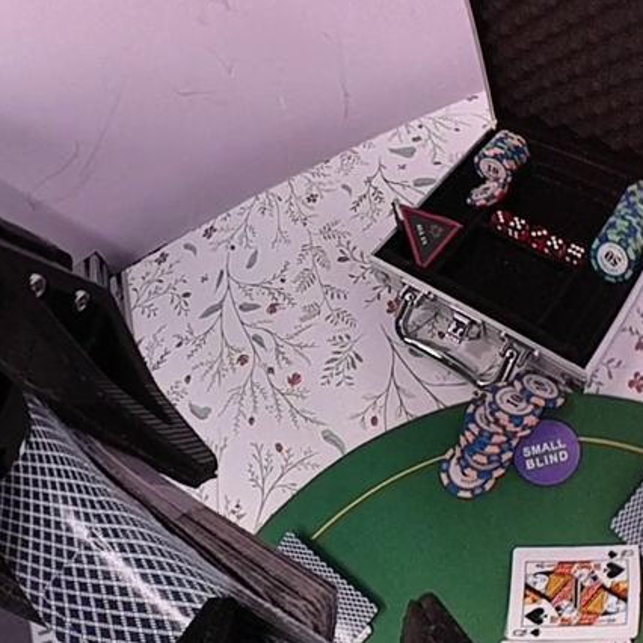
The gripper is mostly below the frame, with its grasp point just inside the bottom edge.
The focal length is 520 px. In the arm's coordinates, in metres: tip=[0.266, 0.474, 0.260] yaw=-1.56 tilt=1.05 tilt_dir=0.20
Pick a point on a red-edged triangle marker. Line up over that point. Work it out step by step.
Red-edged triangle marker: pixel (430, 233)
Going straight down, the gripper lands at: (321, 618)
Offset right in the image ≈ 0.034 m
Offset up in the image ≈ 0.311 m
Image right, in the arm's axes = (cos(yaw), sin(yaw)) = (cos(-1.56), sin(-1.56)) = (0.011, -1.000)
Image up, in the arm's axes = (-sin(yaw), cos(yaw)) = (1.000, 0.011)
Move = offset right * image right + offset up * image up = 0.034 * (0.011, -1.000) + 0.311 * (1.000, 0.011) = (0.311, -0.031) m
New position = tip + move = (0.266, 0.474) + (0.311, -0.031) = (0.577, 0.443) m
Distance to move = sqrt(0.311^2 + (-0.031)^2) = 0.313 m
Lined up already (within 0.02 m)? 0.313 >= 0.02, so no
